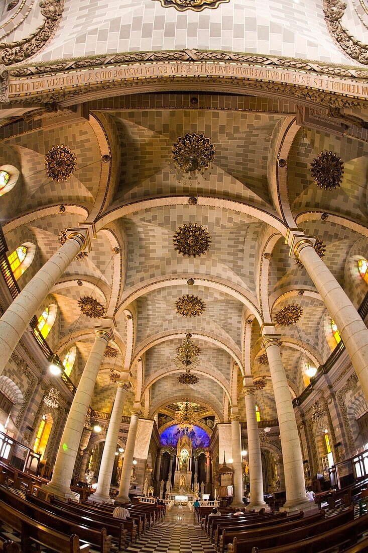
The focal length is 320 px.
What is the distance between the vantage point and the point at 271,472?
26375 mm

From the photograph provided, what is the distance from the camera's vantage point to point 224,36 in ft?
22.7

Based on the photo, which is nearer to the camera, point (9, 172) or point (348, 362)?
point (9, 172)

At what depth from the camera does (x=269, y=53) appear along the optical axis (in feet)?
22.2

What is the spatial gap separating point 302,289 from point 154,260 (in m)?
7.74

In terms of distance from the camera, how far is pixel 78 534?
13.6ft

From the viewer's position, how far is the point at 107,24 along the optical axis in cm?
714

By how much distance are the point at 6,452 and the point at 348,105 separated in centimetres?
1781

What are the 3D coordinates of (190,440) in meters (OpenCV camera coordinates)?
(0.72, 17.92, 35.03)

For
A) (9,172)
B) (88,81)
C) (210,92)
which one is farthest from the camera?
(9,172)

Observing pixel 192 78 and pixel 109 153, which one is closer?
pixel 192 78

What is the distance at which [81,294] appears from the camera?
18.8 meters

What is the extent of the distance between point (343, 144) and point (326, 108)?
213 inches

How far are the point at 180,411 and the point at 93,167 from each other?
23349mm

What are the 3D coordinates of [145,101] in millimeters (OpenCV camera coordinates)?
(-1210, -5534, 10133)

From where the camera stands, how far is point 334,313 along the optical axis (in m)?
7.52

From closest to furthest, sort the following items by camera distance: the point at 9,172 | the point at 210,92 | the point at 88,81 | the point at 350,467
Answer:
the point at 88,81, the point at 210,92, the point at 9,172, the point at 350,467

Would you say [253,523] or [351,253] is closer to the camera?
[253,523]

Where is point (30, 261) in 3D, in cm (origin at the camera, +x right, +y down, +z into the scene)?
(-758, -73, 1581)

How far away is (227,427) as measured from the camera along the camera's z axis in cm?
2095

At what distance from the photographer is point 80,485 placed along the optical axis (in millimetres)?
20578

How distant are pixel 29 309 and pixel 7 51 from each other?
18.5 ft

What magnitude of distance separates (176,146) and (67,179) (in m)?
4.62
